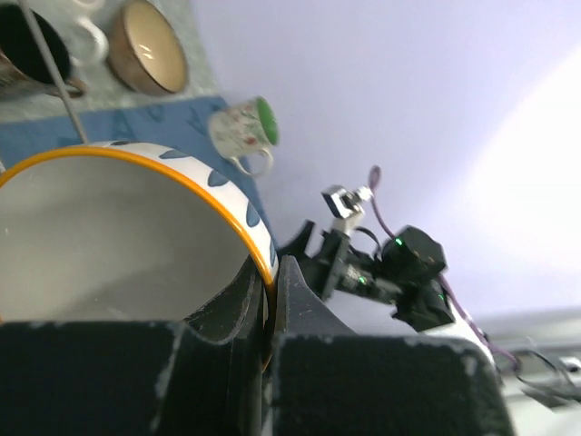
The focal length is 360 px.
Say the depth of the surface at <46, 53>. Report lengths in cm. 29.9
Is the surface at <416, 44> less than 100 centimetres from the camera? Yes or no? yes
Work out how far the surface at <423, 195> is from the camera's viewpoint. Report lengths in cm. 80.7
